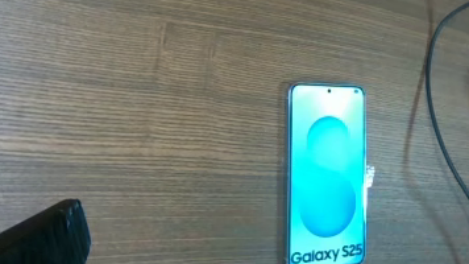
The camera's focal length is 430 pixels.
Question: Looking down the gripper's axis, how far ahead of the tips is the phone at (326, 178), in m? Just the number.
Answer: 0.199

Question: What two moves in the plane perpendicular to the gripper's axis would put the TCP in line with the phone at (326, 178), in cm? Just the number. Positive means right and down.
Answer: 2.2, 15.5

